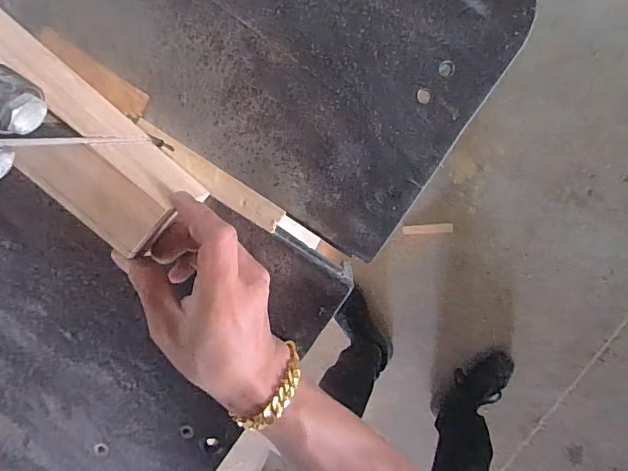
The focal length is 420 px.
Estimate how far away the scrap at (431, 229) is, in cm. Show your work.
Opposite edges: (401, 231), (454, 228)
Physical size ≈ 13.5 cm
Apparent size = √((454 - 401)² + (231 - 228)²) = 53 px
Depth = focal length · physical size / apparent size = 420 · 13.5 / 53 = 107.0 cm
